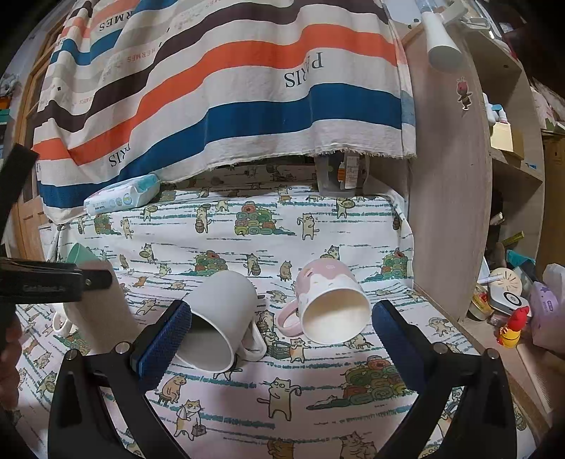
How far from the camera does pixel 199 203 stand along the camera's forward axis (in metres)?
0.40

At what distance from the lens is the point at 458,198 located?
240 mm

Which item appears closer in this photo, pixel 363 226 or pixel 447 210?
pixel 447 210

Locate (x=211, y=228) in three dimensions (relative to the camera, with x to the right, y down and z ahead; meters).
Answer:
(-0.136, -0.019, 0.400)

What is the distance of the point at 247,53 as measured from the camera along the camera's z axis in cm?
29.7

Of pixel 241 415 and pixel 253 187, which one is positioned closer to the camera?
pixel 241 415

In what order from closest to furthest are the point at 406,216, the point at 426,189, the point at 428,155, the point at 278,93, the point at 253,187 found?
the point at 428,155 < the point at 426,189 < the point at 278,93 < the point at 406,216 < the point at 253,187

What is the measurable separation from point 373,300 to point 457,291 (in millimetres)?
151

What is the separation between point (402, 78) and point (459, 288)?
1.237ft

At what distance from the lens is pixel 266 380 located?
7.39 inches

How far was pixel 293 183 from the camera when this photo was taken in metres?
0.50

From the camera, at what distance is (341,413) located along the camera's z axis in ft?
0.47

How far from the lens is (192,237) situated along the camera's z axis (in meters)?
0.41

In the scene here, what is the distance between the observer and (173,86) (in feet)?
1.14

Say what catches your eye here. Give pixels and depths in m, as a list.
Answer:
- wooden panel (448,177): 0.254 m
- pink mug (332,304): 0.266 m
- grey mug (219,321): 0.183 m

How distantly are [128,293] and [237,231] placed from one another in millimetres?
259

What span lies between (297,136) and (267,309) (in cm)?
31.6

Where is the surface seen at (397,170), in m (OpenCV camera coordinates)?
(0.249, -0.146, 0.406)
